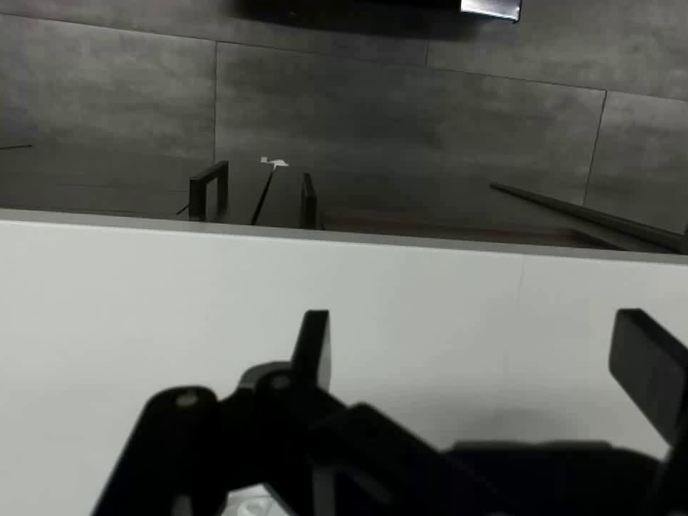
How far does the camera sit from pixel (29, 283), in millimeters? Close to 377 mm.
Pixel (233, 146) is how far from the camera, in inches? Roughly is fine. The camera is 64 in from pixel (233, 146).
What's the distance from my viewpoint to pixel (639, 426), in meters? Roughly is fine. The camera is 0.45 m from pixel (639, 426).
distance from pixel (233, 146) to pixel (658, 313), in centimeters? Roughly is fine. 141 cm
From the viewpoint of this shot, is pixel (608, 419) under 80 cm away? Yes.
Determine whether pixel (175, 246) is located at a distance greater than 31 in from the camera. No.
